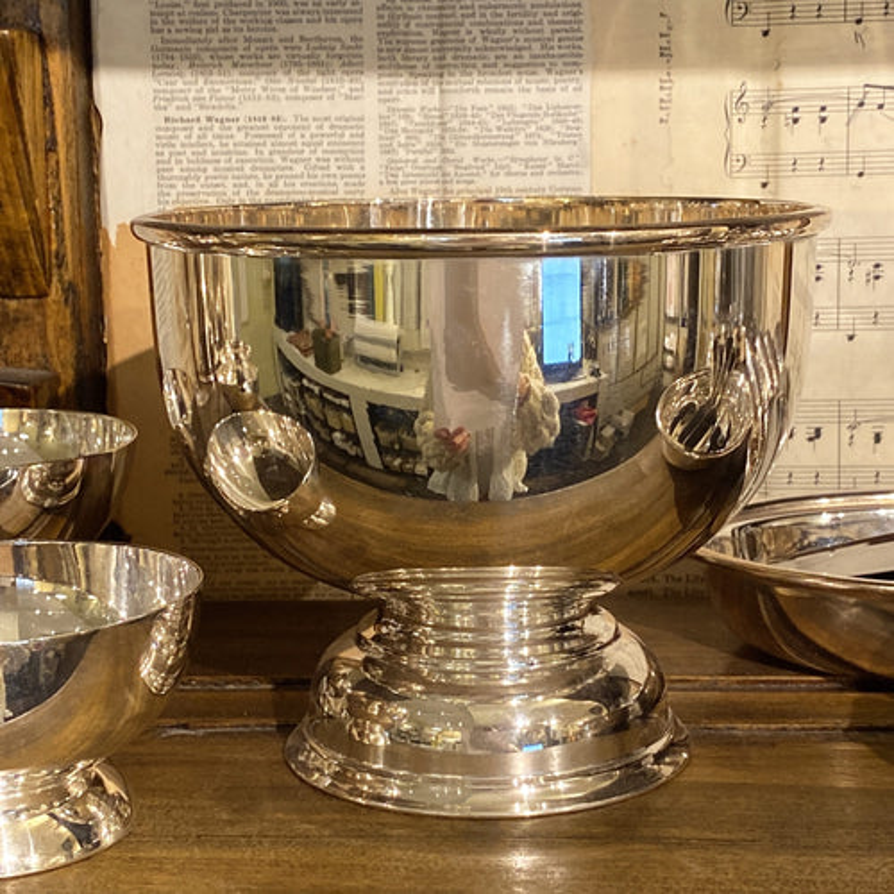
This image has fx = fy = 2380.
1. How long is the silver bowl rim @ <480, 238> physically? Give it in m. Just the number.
0.197
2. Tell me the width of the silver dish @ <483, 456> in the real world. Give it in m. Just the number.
0.175
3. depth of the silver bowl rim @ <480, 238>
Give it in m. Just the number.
0.645
